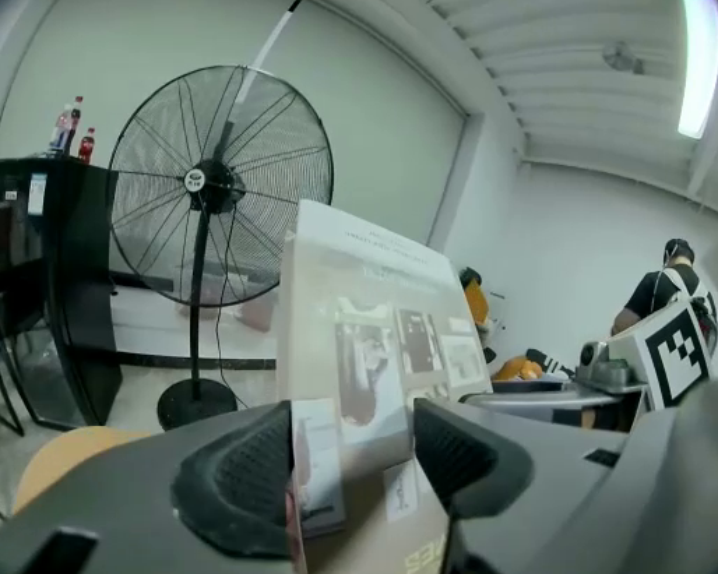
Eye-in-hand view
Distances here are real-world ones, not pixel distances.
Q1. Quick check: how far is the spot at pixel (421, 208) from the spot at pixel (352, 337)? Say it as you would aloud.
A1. One hundred seventy-seven centimetres

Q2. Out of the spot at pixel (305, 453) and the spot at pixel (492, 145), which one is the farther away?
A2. The spot at pixel (492, 145)

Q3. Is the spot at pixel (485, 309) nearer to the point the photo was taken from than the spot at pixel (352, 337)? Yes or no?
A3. No

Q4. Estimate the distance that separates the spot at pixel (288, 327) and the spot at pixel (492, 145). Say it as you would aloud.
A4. Two hundred thirty-five centimetres

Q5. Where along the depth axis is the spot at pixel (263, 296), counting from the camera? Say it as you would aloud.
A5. Ninety-eight centimetres

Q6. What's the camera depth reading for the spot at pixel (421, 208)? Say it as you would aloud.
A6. One hundred sixty-six centimetres

